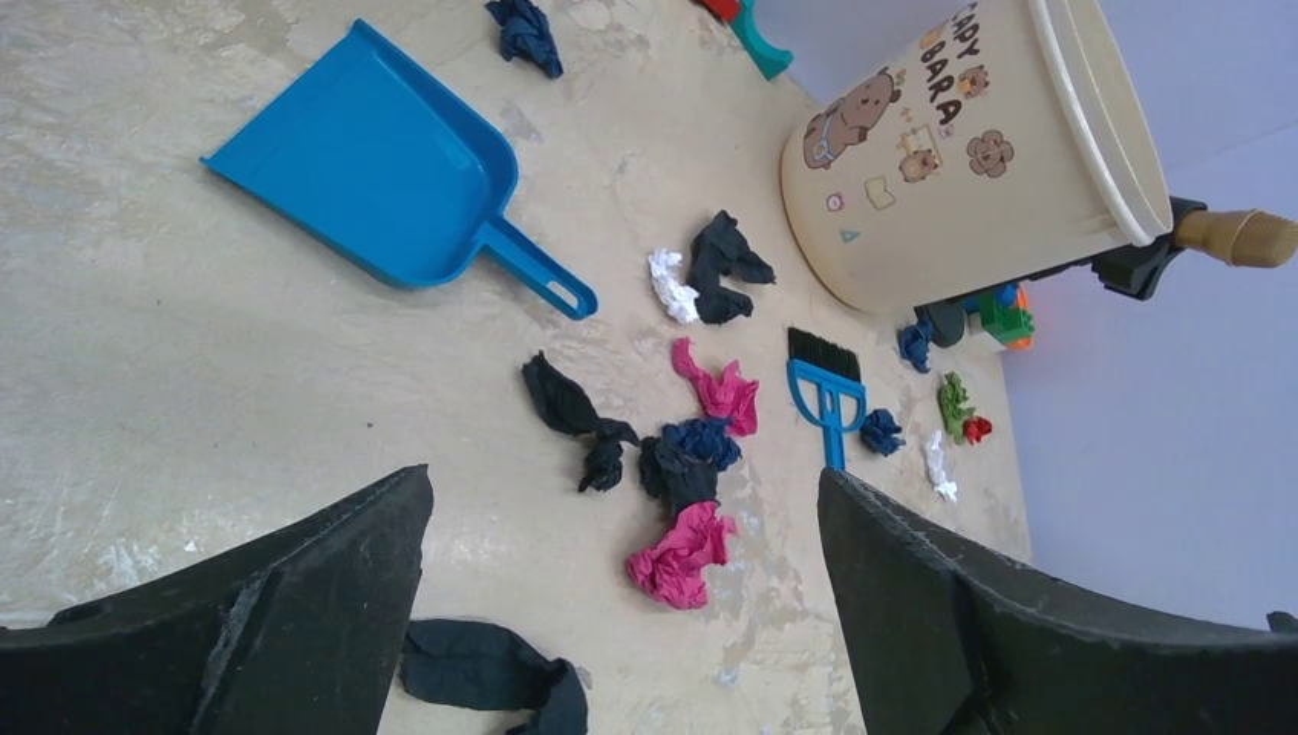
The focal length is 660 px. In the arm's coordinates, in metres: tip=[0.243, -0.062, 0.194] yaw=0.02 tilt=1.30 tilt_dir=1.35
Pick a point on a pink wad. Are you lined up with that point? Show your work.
Pink wad: at (681, 553)
Spot straight below the gripper: (345, 549)
Error right in the image ≈ 0.174 m
Error up in the image ≈ 0.010 m
Image right, in the arm's axes = (cos(yaw), sin(yaw)) = (cos(0.02), sin(0.02)) = (1.000, 0.020)
Image up, in the arm's axes = (-sin(yaw), cos(yaw)) = (-0.020, 1.000)
Move = error right * image right + error up * image up = 0.174 * (1.000, 0.020) + 0.010 * (-0.020, 1.000) = (0.174, 0.013) m
Goal = tip + move = (0.243, -0.062) + (0.174, 0.013) = (0.417, -0.049) m
Distance to move = sqrt(0.174^2 + 0.013^2) = 0.174 m
Lined up (within 0.02 m)? 0.174 >= 0.02, so no
